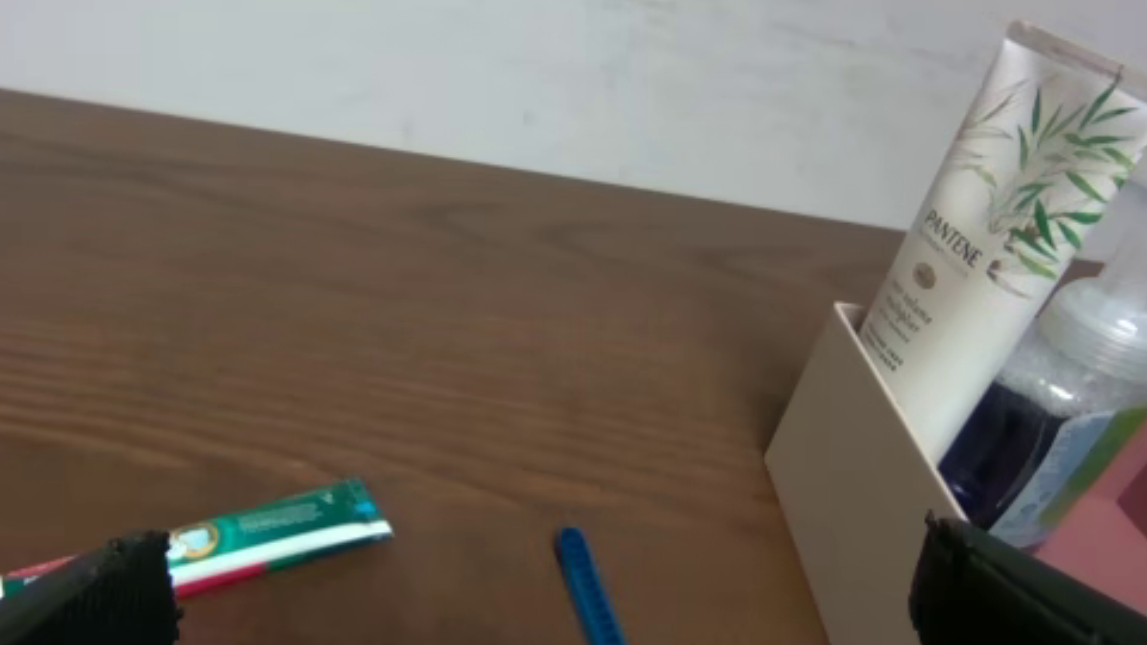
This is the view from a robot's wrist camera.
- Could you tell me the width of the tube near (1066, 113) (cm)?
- Around 5.1 cm
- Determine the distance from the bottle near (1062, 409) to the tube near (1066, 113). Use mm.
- Around 111 mm
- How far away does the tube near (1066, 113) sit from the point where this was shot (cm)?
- Around 23.5 cm
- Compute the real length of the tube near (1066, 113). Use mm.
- Around 125 mm
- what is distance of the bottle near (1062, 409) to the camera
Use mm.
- Around 280 mm
